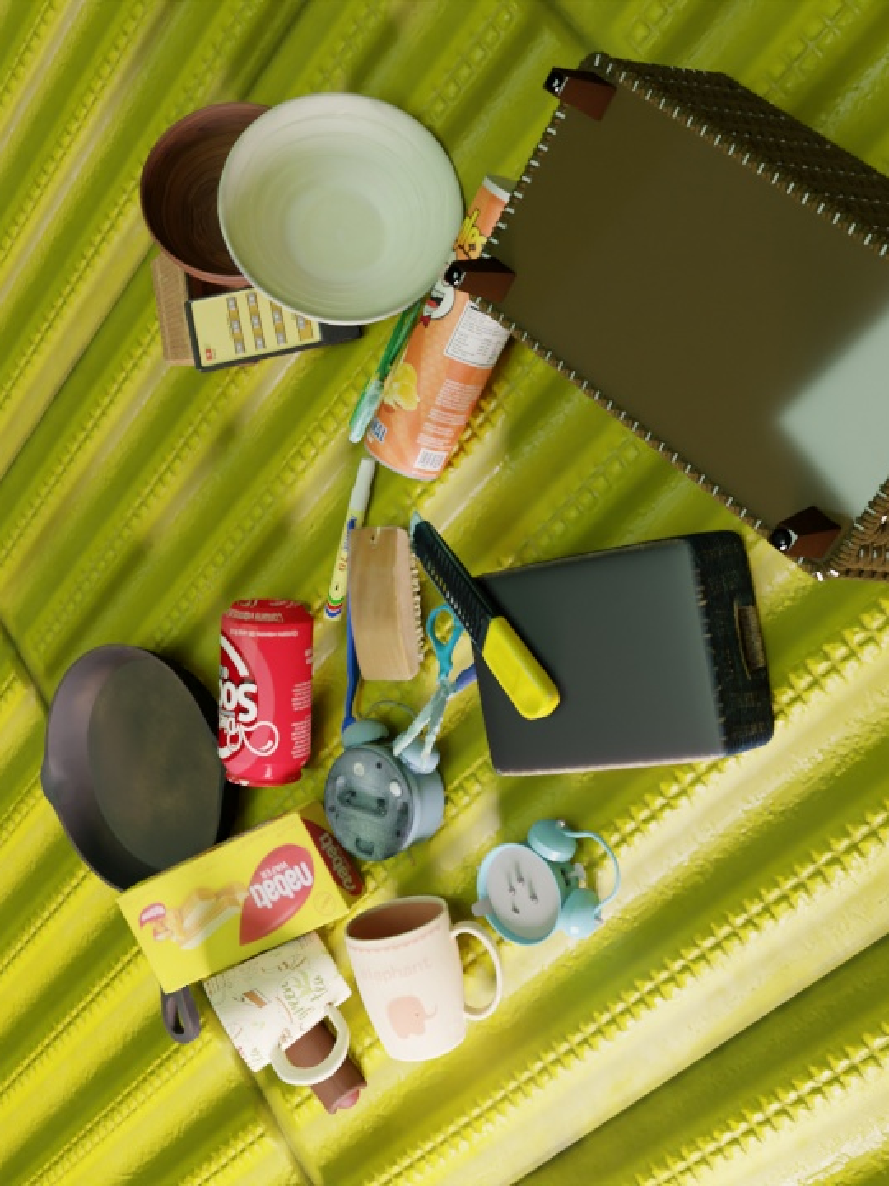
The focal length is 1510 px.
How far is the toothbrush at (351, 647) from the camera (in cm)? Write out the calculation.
Edges: (355, 528), (349, 748)
Actual span across the line of sight ≈ 17.2 cm
Apparent span = √((355 − 349)² + (748 − 528)²) = 220 px
Depth = focal length × actual span ÷ apparent span = 1510 × 17.2 ÷ 220 = 118.1 cm
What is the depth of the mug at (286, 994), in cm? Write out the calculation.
Edges: (225, 1030), (337, 966)
Actual span across the line of sight ≈ 10.3 cm
Apparent span = √((337 − 225)² + (1030 − 966)²) = 129 px
Depth = focal length × actual span ÷ apparent span = 1510 × 10.3 ÷ 129 = 120.6 cm
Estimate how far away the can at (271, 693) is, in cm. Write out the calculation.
Edges: (266, 598), (263, 787)
Actual span across the line of sight ≈ 15.2 cm
Apparent span = √((266 − 263)² + (787 − 598)²) = 189 px
Depth = focal length × actual span ÷ apparent span = 1510 × 15.2 ÷ 189 = 121.4 cm
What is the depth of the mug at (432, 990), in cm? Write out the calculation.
Edges: (390, 900), (451, 1052)
Actual span across the line of sight ≈ 12.3 cm
Apparent span = √((451 − 390)² + (1052 − 900)²) = 164 px
Depth = focal length × actual span ÷ apparent span = 1510 × 12.3 ÷ 164 = 113.2 cm
